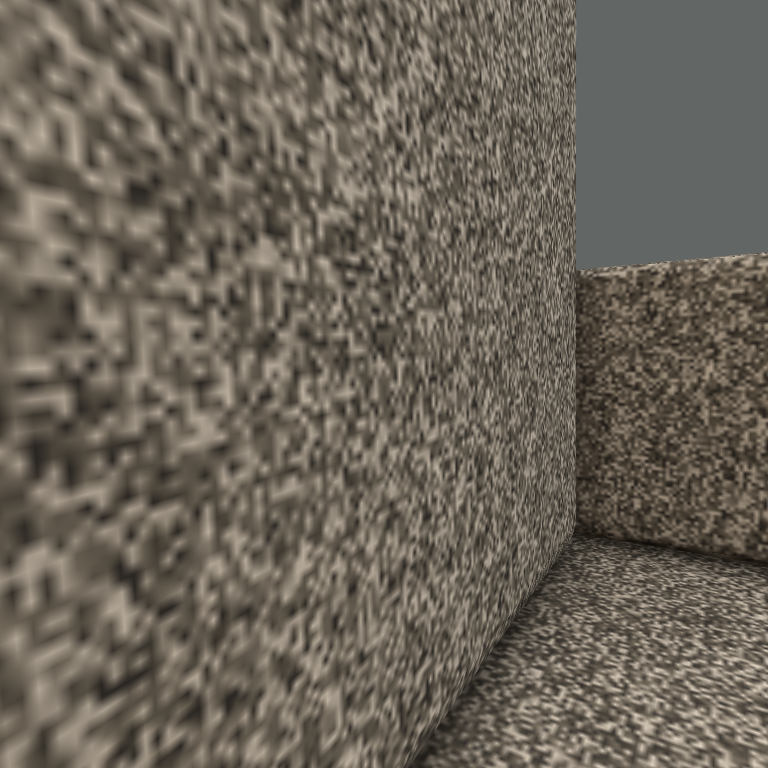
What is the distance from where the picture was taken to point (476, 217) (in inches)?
14.06

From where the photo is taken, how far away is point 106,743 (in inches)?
5.74

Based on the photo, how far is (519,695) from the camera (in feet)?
1.282

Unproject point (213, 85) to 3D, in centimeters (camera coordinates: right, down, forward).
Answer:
(-5.6, -9.8, 17.2)

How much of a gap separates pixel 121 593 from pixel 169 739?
0.175 ft

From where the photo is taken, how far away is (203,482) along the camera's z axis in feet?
0.563

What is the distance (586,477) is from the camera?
0.675 meters

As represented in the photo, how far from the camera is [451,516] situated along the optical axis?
33.3 centimetres

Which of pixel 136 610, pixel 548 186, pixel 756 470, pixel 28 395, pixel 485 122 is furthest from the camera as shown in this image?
pixel 756 470

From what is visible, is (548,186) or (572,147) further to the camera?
(572,147)

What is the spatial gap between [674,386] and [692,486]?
11.8 centimetres

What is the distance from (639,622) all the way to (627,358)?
0.300 m

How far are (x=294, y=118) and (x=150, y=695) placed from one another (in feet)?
0.673

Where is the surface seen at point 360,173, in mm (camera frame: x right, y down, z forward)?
(-11, -97, 242)

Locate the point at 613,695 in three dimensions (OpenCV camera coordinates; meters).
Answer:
(0.170, 0.230, 0.388)

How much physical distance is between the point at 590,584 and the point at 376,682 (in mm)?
379

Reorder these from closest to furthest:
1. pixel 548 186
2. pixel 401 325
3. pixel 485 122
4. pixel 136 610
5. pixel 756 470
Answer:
pixel 136 610 < pixel 401 325 < pixel 485 122 < pixel 548 186 < pixel 756 470

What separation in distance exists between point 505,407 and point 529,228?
0.162 m

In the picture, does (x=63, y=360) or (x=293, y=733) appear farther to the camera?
(x=293, y=733)

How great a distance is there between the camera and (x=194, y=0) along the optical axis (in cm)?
16.5

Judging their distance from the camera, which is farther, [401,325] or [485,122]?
[485,122]

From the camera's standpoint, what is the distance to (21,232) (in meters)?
0.126

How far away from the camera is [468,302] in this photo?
34.9 cm
